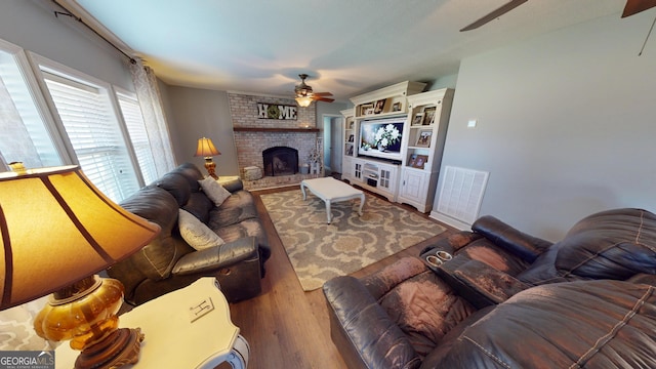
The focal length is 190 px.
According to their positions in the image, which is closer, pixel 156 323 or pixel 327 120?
pixel 156 323

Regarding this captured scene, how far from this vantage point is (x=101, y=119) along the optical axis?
1824 mm

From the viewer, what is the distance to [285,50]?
216cm

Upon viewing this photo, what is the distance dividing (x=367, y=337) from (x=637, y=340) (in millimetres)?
666

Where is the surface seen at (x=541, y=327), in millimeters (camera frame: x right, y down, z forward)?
(476, 318, 413)

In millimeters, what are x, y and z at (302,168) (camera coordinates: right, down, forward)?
(-678, -429, 5012)

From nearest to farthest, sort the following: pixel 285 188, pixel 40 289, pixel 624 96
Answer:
1. pixel 40 289
2. pixel 624 96
3. pixel 285 188

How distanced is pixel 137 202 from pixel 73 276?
3.71 feet

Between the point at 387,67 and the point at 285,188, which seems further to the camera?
the point at 285,188

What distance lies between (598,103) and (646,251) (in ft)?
5.47

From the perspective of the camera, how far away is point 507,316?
48cm

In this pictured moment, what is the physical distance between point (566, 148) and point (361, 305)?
249 cm

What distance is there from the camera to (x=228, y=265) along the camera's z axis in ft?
4.30

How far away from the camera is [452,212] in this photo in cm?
274

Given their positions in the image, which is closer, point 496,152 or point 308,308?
point 308,308

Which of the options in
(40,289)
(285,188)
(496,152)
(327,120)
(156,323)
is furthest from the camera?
(327,120)

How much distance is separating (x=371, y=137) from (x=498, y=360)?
400cm

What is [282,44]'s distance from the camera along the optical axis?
2018 millimetres

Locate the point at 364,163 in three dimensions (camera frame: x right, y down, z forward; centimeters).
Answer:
(83, -48, 422)

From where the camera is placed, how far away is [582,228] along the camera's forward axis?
3.46 ft

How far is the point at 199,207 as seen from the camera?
206 cm

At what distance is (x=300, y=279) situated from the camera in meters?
1.78

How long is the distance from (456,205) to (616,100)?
1610mm
